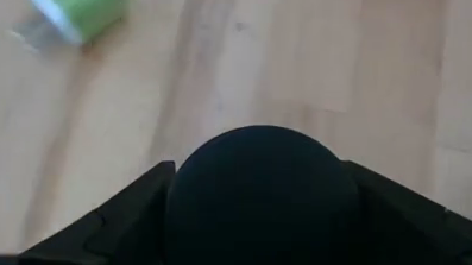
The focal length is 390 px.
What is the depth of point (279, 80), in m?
0.196
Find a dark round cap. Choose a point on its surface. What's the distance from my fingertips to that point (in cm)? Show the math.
Where the fingertips would meet: pixel (254, 174), depth ≈ 11.0 cm
Dark round cap: pixel (264, 245), depth ≈ 8.0 cm
Forward = object depth - fingertip depth = 8.0 - 11.0 = -3.0 cm
Right of the fingertips ≈ -0.1 cm
Down from the fingertips ≈ 1.0 cm
Straight-line distance = √(forward² + right² + down²) = √((-3.0)² + (-0.1)² + 1.0²) = 3.2 cm
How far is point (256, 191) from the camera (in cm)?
8.3
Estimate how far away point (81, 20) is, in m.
0.172
